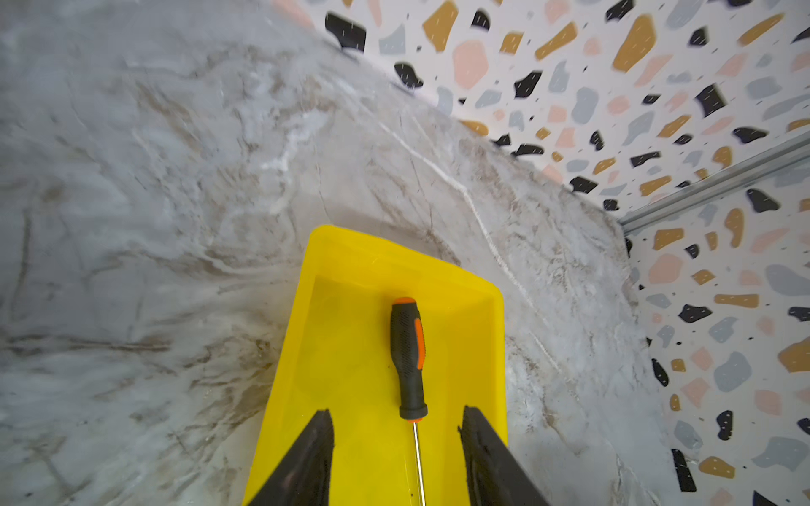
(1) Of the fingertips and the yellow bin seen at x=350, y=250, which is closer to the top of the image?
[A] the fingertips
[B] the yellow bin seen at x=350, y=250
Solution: [B]
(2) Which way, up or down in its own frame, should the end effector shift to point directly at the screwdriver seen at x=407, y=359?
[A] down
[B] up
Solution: [A]
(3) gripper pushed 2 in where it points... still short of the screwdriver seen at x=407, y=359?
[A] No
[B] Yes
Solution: [B]
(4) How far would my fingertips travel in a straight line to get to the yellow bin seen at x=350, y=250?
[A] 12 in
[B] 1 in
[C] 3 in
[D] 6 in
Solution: [D]
